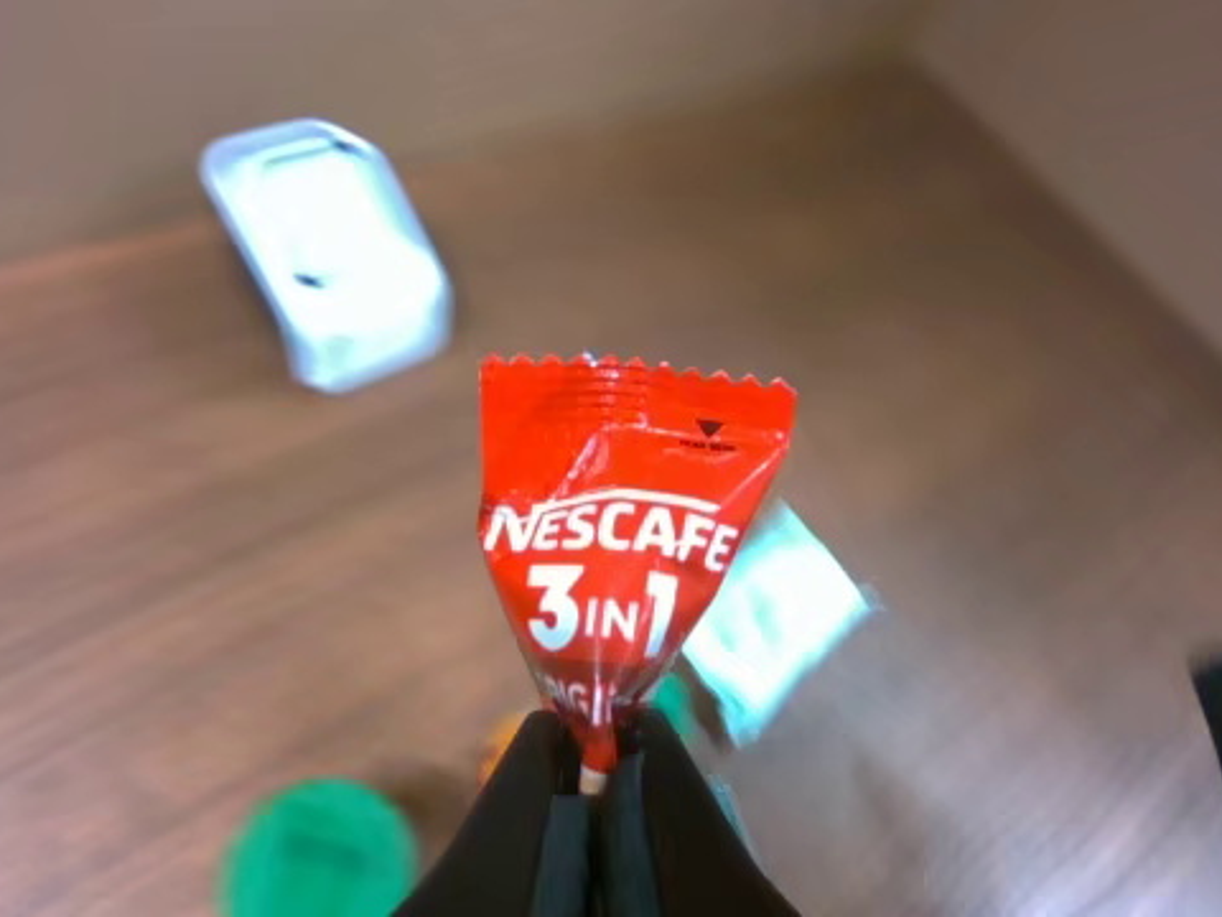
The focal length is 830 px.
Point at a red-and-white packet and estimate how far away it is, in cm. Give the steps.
Pixel: (635, 449)
Edge pixels: (632, 707), (638, 361)
Size in pixels = √((638 - 632)² + (707 - 361)²) = 346 px
True size ≈ 4.0 cm
Distance = focal length × true size / size in pixels = 830 × 4.0 / 346 = 9.6 cm
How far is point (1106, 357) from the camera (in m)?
0.71
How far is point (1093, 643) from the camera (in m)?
0.55
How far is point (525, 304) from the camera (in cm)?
56.3
